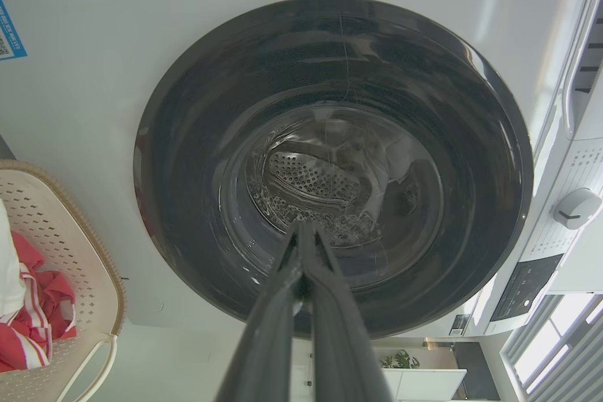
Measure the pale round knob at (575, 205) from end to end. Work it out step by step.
True span ≈ 4.4 cm
Edge pixels: (566, 195), (589, 221)
Span in pixels = √((589 − 566)² + (221 − 195)²) = 35 px
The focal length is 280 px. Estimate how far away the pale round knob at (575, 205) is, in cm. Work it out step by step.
Depth = focal length × true span ÷ span in pixels = 280 × 4.4 ÷ 35 = 35.2 cm
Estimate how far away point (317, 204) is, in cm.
42.6
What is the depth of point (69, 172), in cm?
39.3
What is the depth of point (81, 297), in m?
0.422
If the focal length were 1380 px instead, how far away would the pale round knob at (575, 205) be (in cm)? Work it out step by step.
Depth = focal length × true span ÷ span in pixels = 1380 × 4.4 ÷ 35 = 173.5 cm
